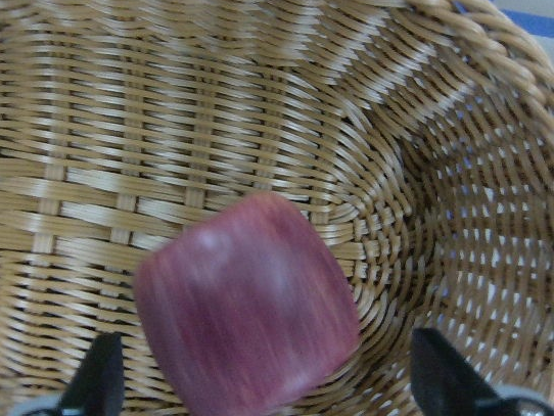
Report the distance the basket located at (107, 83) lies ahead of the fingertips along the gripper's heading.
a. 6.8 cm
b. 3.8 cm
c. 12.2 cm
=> a
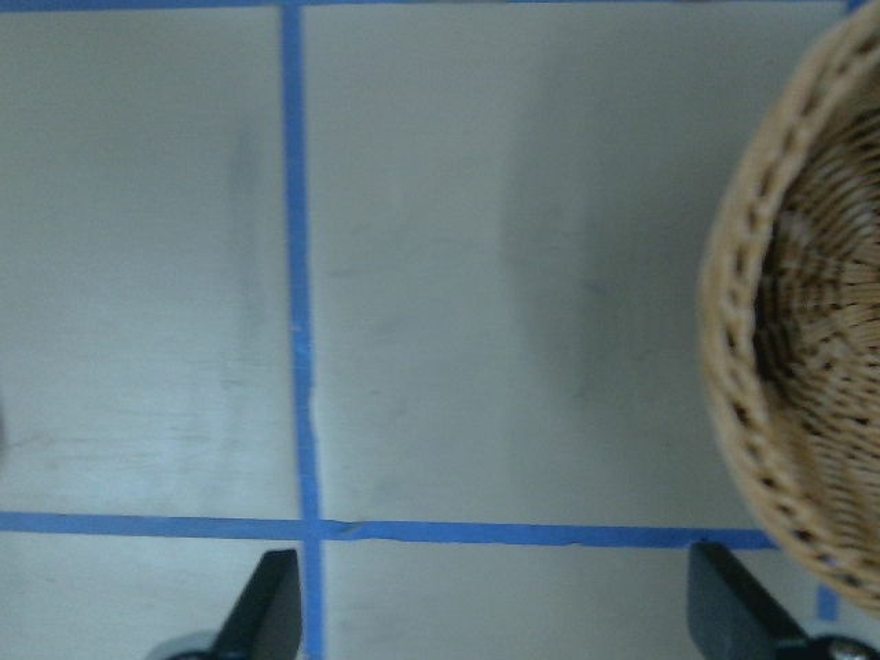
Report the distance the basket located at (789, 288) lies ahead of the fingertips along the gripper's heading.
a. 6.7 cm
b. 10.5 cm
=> b
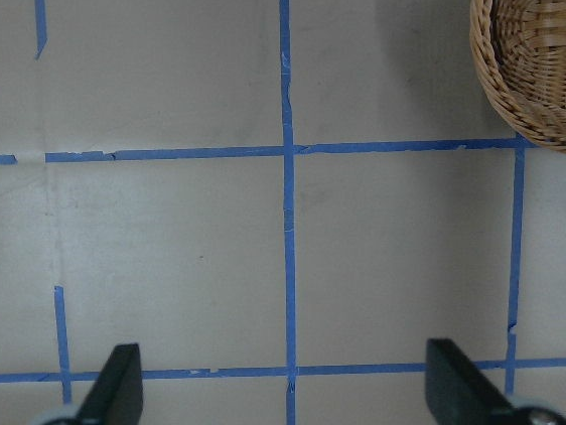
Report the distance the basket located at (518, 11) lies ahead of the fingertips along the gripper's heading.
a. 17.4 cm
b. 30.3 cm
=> b
